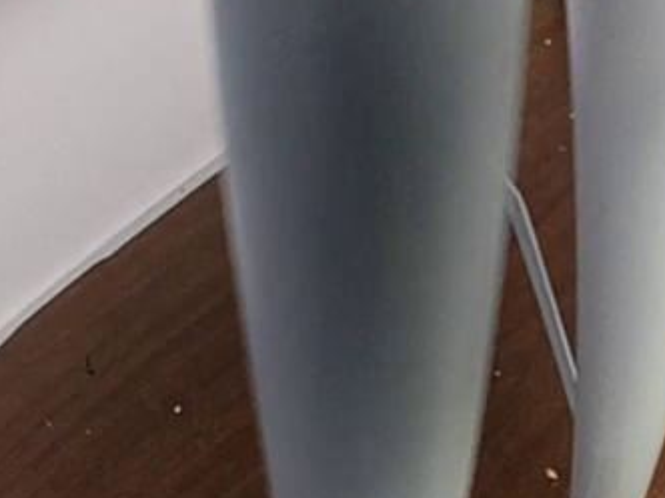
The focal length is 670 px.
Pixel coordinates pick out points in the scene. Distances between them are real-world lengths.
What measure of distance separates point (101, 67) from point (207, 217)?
115 mm

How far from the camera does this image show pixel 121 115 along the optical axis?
410 millimetres

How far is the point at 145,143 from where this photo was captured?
0.428 meters

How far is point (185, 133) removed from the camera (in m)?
0.444

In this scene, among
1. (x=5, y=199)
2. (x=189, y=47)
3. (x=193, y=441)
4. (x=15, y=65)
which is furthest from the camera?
(x=189, y=47)

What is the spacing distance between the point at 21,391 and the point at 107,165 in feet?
0.501

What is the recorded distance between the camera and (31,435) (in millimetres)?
335

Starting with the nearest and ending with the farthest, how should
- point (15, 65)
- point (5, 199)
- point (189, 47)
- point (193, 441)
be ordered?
point (193, 441) → point (15, 65) → point (5, 199) → point (189, 47)

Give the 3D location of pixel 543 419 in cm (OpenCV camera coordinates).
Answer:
(8.8, 7.1, 26.5)

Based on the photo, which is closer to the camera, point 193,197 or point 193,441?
point 193,441

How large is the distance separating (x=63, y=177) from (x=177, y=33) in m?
0.116

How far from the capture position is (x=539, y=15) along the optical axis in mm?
468

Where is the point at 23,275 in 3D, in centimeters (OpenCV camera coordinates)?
(-20.2, 1.7, 40.9)

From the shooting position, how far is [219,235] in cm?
39.9

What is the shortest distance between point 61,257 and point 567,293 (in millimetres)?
312

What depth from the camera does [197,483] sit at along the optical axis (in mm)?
291

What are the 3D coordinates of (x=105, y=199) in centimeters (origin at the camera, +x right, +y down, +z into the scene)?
(-14.9, -3.3, 42.5)

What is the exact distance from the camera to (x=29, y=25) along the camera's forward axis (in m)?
0.348

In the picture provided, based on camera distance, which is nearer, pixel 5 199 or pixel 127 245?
pixel 5 199

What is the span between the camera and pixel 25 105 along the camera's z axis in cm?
36.7

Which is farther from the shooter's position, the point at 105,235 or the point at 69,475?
the point at 105,235

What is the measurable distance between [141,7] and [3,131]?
11.3 cm

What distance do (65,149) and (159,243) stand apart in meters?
0.084
